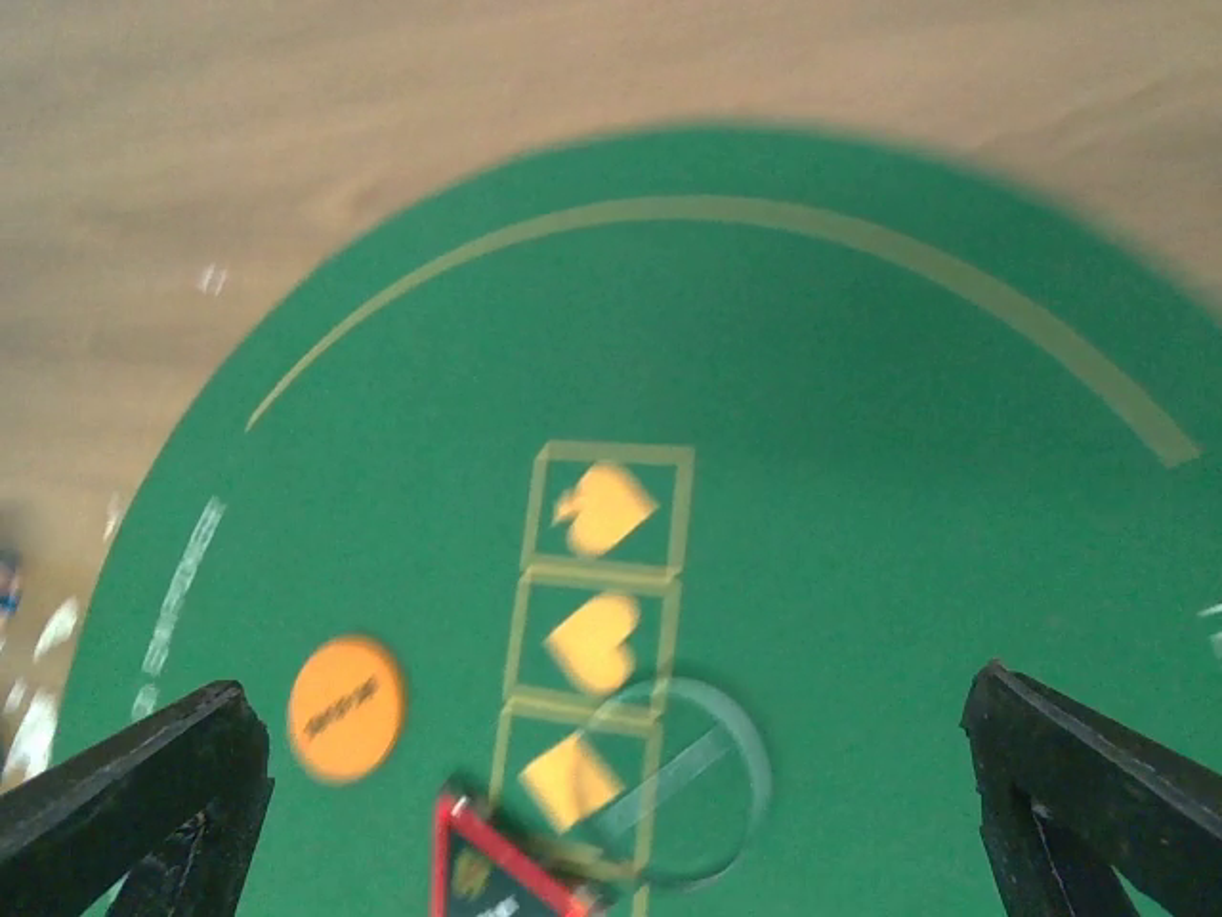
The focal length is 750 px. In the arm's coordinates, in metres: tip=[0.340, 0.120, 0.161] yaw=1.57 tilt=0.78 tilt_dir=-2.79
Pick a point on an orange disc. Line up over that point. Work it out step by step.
Orange disc: at (350, 692)
Where the gripper would land: (774, 686)
Offset right in the image ≈ -0.155 m
Offset up in the image ≈ -0.002 m
Image right, in the arm's axes = (cos(yaw), sin(yaw)) = (cos(1.57), sin(1.57)) = (0.001, 1.000)
Image up, in the arm's axes = (-sin(yaw), cos(yaw)) = (-1.000, 0.001)
Move = offset right * image right + offset up * image up = -0.155 * (0.001, 1.000) + (-0.002) * (-1.000, 0.001) = (0.002, -0.155) m
Target = tip + move = (0.340, 0.120) + (0.002, -0.155) = (0.342, -0.035) m
Distance to move = sqrt(0.002^2 + (-0.155)^2) = 0.155 m
Already lined up (within 0.02 m)? 0.155 >= 0.02, so no
